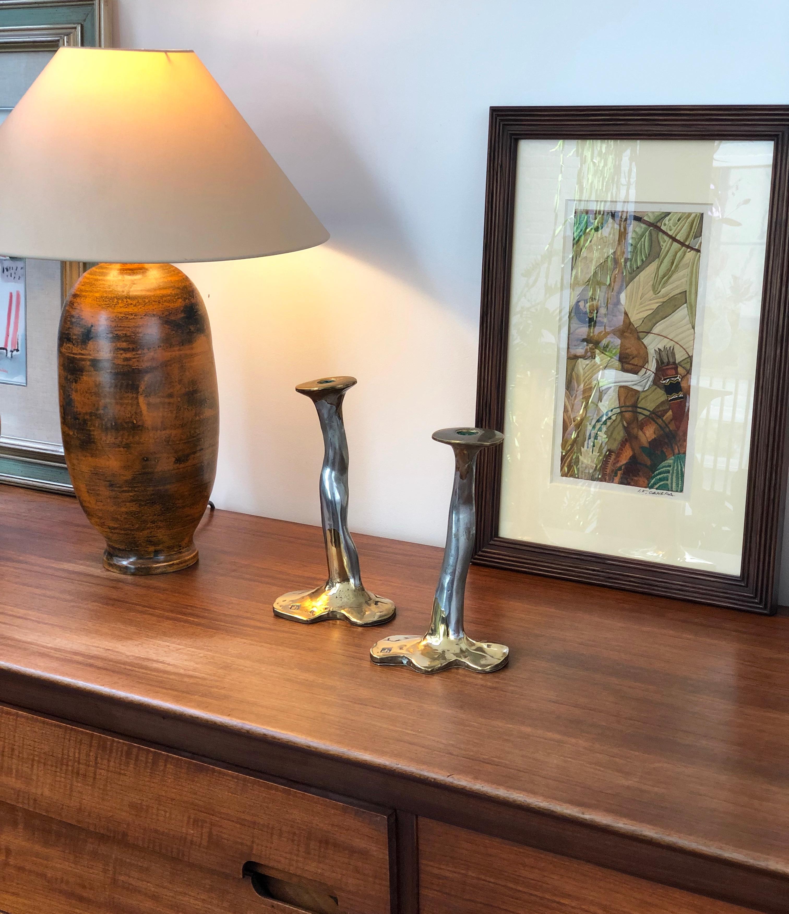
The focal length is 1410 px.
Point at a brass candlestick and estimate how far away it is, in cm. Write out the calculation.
Location: (335, 525)
Edges: (329, 377), (338, 617)
Apparent span = sqrt((338 - 329)^2 + (617 - 377)^2) = 240 px
True span ≈ 22.9 cm
Distance = focal length * true span / apparent span = 1410 * 22.9 / 240 = 134.5 cm
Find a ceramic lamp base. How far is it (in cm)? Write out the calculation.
Location: (138, 411)
Edges: (130, 263), (152, 573)
Apparent span = sqrt((152 - 130)^2 + (573 - 263)^2) = 311 px
True span ≈ 30.7 cm
Distance = focal length * true span / apparent span = 1410 * 30.7 / 311 = 139.2 cm
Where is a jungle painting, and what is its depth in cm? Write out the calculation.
Location: (631, 346)
Edges: (623, 483), (636, 207)
Apparent span = sqrt((636 - 623)^2 + (483 - 207)^2) = 276 px
True span ≈ 27.3 cm
Distance = focal length * true span / apparent span = 1410 * 27.3 / 276 = 139.5 cm
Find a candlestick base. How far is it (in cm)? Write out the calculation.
Location: (440, 653)
Edges: (370, 649), (507, 656)
Apparent span = sqrt((507 - 370)^2 + (656 - 649)^2) = 137 px
True span ≈ 12.3 cm
Distance = focal length * true span / apparent span = 1410 * 12.3 / 137 = 126.6 cm
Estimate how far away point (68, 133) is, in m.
1.288
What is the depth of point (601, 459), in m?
1.413
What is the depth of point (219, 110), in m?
1.341
